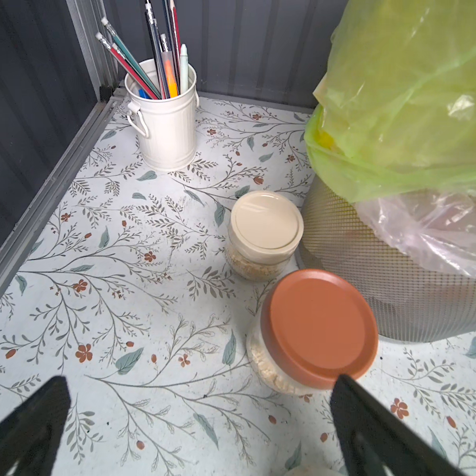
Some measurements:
<question>How far from the tips of my gripper is the white pen cup at (165, 123)? I need it in centimeters.</question>
<answer>Approximately 32.4 cm.</answer>
<question>How far forward until the jaws are level with the cream-lidded jar at (265, 225)? I need it in centimeters.</question>
<answer>About 19.9 cm, forward only.</answer>
<question>Which way, and how far, should the hand shift sideways to be centered on the cream-lidded jar at (265, 225)? I need it in centimeters.</question>
<answer>Probably 7.3 cm right.</answer>
